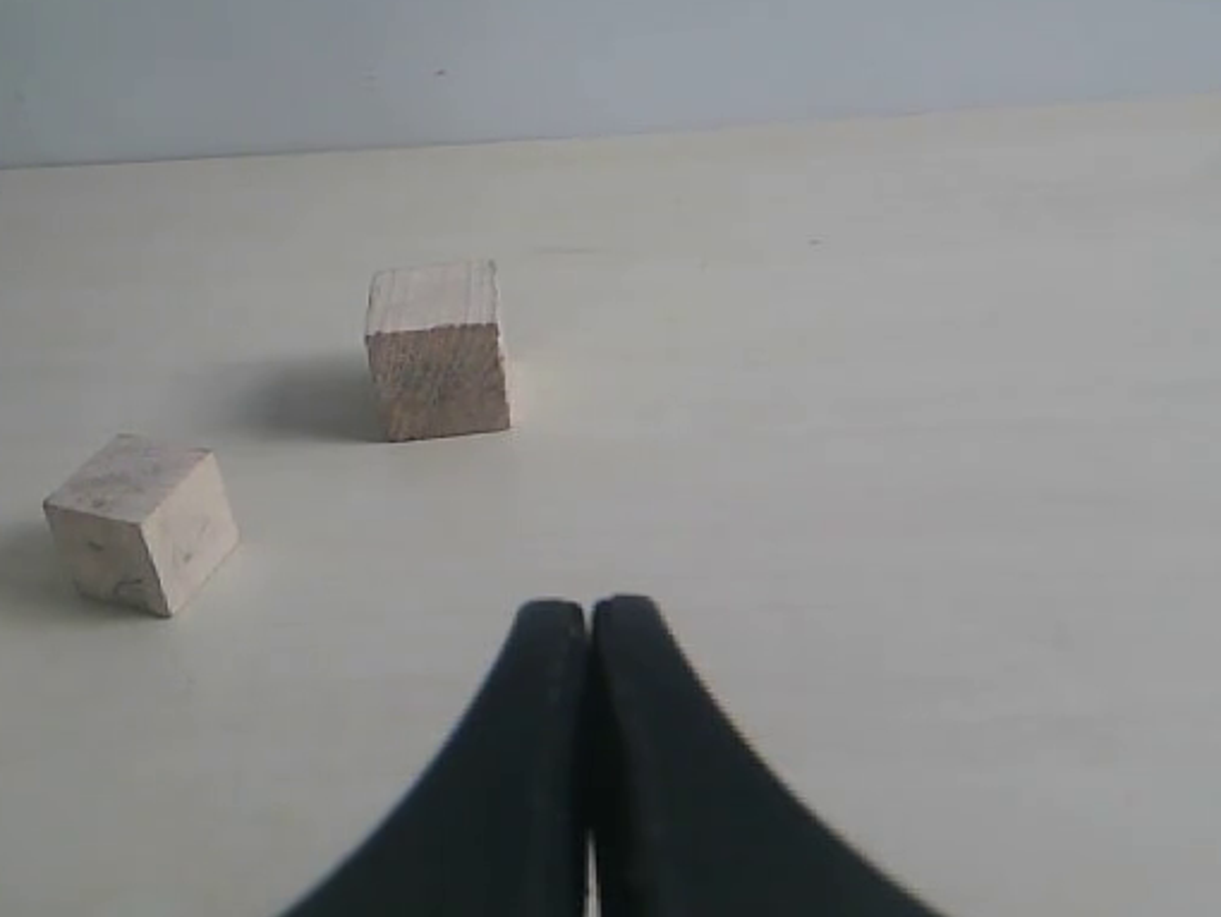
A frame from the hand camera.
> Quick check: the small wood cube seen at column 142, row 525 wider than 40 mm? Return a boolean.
true
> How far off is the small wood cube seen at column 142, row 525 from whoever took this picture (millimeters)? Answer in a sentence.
The small wood cube seen at column 142, row 525 is at a depth of 363 mm.
